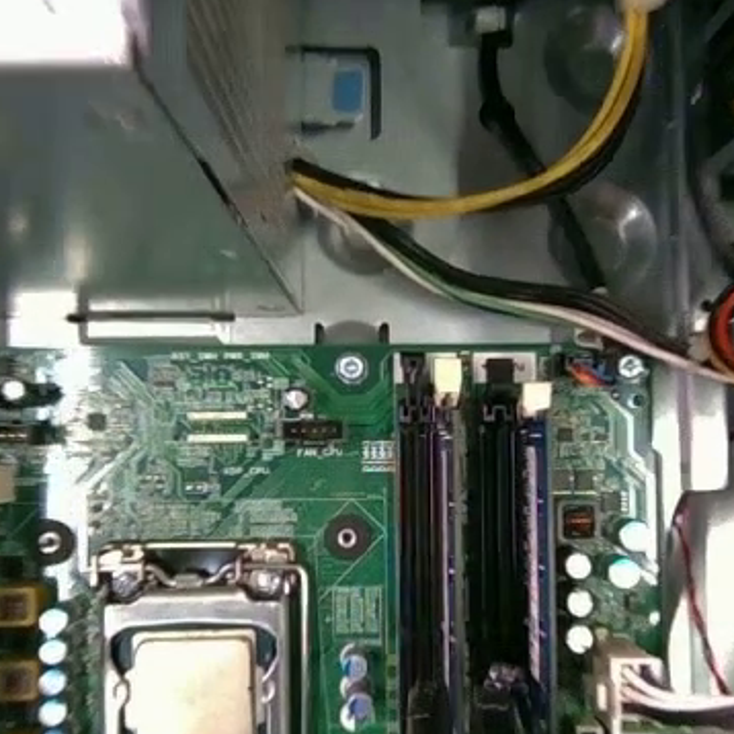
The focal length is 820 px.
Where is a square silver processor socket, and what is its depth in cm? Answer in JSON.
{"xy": [195, 679], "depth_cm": 20.0}
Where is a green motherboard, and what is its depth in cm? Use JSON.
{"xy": [3, 534], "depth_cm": 20.5}
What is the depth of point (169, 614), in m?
0.20
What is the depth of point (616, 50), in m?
0.23
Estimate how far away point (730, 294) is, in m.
0.19
